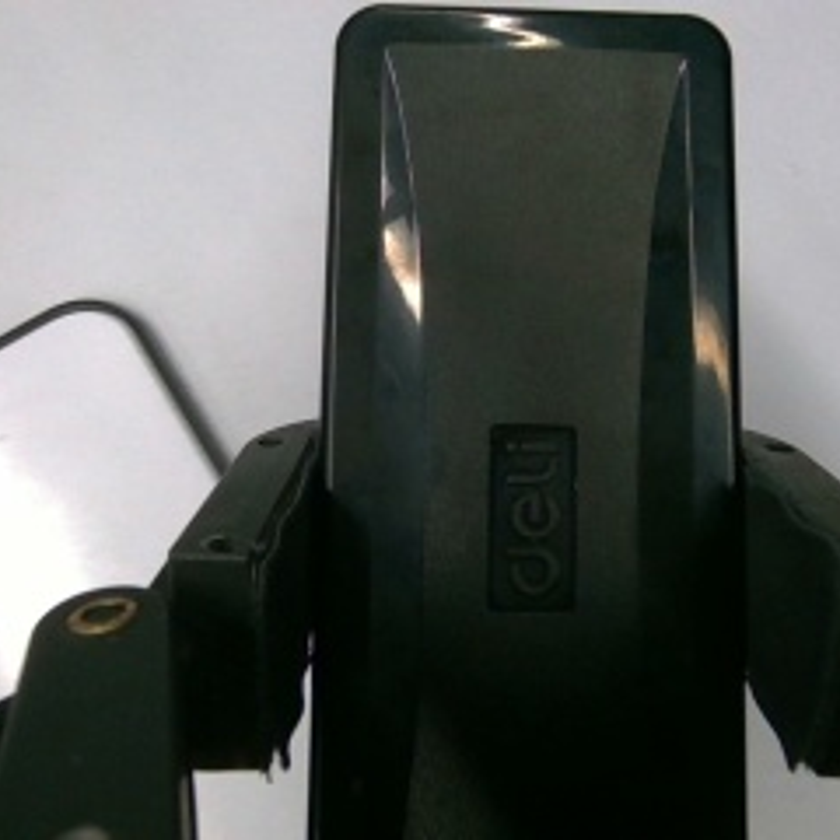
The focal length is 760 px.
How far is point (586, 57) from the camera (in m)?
0.082
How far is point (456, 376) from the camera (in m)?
0.080
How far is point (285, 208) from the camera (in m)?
0.220
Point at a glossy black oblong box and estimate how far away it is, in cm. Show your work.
Position in the image: (526, 624)
Opposite edges: (327, 423), (736, 423)
Size in the image = 736 − 327 = 409 px
Real size ≈ 4.3 cm
Distance = focal length × real size ÷ size in the image = 760 × 4.3 ÷ 409 = 8.0 cm
